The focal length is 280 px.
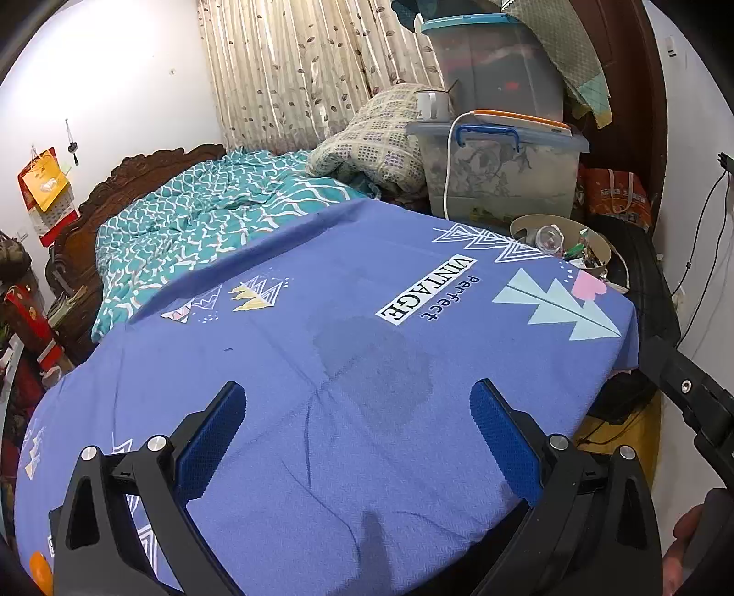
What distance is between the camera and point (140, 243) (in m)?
1.00

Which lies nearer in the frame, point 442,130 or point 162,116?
point 442,130

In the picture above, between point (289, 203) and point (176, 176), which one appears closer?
point (289, 203)

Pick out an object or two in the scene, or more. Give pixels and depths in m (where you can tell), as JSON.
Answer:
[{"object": "tan bin", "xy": [601, 249]}, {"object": "blue cloth", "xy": [321, 366], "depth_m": 0.285}]

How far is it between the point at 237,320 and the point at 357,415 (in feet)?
0.83

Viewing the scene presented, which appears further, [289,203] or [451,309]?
[289,203]

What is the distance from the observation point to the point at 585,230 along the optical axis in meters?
0.38

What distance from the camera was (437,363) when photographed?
25.8 centimetres

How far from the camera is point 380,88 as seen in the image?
112.2cm

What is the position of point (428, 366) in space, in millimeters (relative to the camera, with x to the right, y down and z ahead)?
(65, 55, 259)

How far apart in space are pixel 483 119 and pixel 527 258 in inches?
14.63

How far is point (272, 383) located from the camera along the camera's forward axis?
0.913 ft

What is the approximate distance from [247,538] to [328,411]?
0.14 meters

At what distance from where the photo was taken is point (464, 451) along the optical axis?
185 millimetres

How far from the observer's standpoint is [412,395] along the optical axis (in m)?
0.24

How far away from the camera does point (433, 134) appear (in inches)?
22.88

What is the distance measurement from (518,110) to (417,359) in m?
0.66

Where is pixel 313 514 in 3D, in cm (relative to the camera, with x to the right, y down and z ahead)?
(-3.5, 15.3, 16.6)
